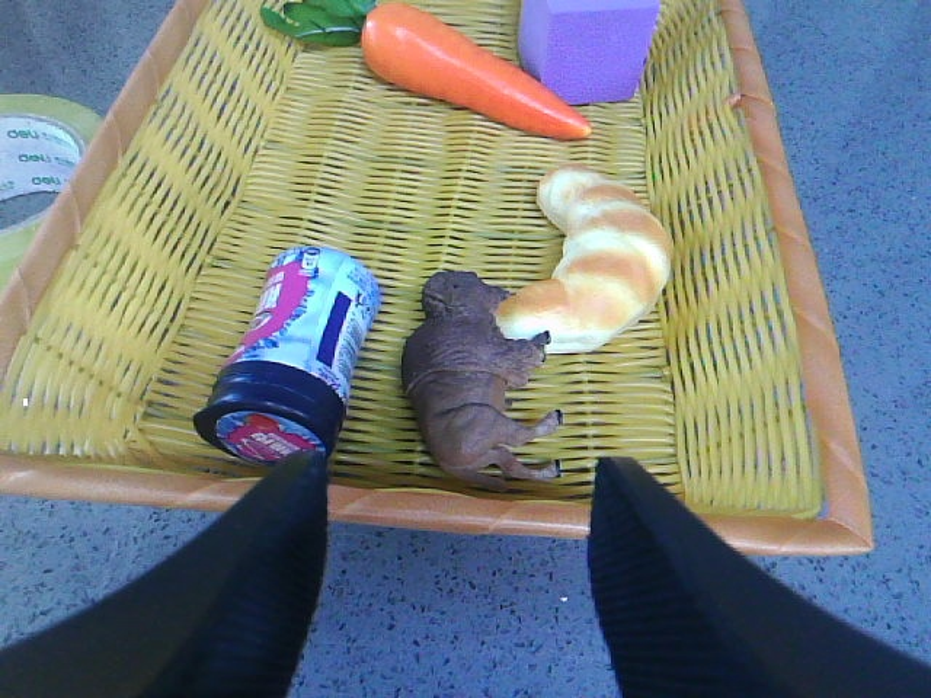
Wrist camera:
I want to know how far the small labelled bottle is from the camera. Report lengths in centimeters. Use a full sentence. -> The distance between the camera and the small labelled bottle comes out to 25.1 cm.
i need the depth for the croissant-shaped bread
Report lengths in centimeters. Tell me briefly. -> The croissant-shaped bread sits 30.6 cm from the camera.
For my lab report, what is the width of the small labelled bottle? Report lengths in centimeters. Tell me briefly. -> Measured across, the small labelled bottle comes to 4.2 cm.
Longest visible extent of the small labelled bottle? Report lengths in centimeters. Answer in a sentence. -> A ruler laid along the small labelled bottle would read about 8.8 cm.
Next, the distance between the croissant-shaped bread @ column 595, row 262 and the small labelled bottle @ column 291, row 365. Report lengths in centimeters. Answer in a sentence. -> The vector from the croissant-shaped bread to the small labelled bottle has a length of 13.6 cm.
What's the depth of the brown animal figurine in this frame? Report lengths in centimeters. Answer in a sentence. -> The distance between the lens and the brown animal figurine is 27.9 cm.
